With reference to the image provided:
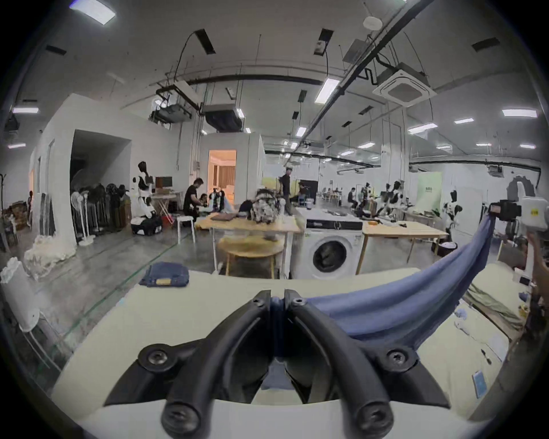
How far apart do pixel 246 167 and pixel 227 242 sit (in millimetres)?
4729

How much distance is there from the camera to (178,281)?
72.6 cm

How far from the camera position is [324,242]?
1436mm

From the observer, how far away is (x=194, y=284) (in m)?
0.777

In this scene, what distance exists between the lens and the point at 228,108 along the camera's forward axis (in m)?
4.044

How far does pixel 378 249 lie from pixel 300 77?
4.259 m

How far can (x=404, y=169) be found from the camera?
16.832 feet

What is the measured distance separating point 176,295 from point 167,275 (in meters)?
0.154

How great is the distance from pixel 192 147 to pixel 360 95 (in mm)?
6887

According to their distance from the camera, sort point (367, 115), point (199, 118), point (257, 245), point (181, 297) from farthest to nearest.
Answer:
point (367, 115), point (199, 118), point (257, 245), point (181, 297)

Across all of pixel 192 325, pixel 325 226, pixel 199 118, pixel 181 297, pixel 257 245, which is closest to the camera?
pixel 192 325

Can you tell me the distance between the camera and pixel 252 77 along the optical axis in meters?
2.776

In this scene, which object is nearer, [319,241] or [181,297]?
[181,297]

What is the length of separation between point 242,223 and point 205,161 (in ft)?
17.723

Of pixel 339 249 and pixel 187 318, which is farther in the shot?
pixel 339 249

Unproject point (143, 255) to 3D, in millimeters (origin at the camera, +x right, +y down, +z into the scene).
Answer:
(-2100, 571, 2021)

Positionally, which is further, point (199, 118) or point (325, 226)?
point (199, 118)

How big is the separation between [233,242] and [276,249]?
0.516 m

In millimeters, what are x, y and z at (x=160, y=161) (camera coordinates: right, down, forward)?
(-3804, -1936, 4326)

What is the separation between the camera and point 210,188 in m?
6.077

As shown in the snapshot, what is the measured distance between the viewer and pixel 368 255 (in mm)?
2746

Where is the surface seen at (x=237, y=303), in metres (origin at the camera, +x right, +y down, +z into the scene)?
(-0.178, 0.397, 0.693)

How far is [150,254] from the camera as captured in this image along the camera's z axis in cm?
210.1
